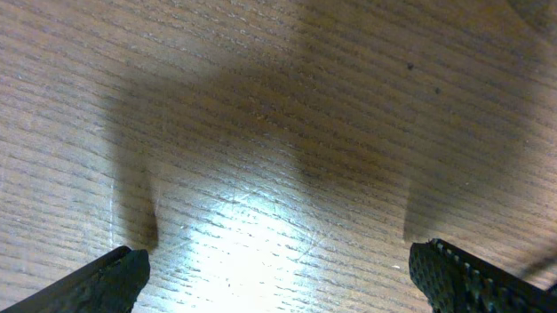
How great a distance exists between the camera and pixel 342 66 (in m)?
0.087

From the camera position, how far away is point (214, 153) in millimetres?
93

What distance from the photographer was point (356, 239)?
10.4cm

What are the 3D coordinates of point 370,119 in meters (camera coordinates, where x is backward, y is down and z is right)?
(-0.092, -0.012, 0.029)

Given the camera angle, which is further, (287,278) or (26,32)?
(287,278)

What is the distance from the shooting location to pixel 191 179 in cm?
9.5

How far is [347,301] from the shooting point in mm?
113

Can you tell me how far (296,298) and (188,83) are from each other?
0.087 m

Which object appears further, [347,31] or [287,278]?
[287,278]

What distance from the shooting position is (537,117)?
0.094 m

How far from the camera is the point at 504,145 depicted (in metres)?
0.097

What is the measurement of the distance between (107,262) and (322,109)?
7.6 centimetres

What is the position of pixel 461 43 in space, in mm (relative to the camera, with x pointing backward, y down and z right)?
(-87, -34, 55)

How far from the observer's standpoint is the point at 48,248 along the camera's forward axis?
0.327 feet

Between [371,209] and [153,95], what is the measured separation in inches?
3.18

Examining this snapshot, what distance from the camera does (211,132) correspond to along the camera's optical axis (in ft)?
0.297

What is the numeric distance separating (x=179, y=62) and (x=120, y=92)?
2.0 centimetres

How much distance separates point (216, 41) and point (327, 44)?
0.032 m

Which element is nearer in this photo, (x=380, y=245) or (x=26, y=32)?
(x=26, y=32)

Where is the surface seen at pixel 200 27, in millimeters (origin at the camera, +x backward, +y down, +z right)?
(-82, -37, -22)

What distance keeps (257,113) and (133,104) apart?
0.037m
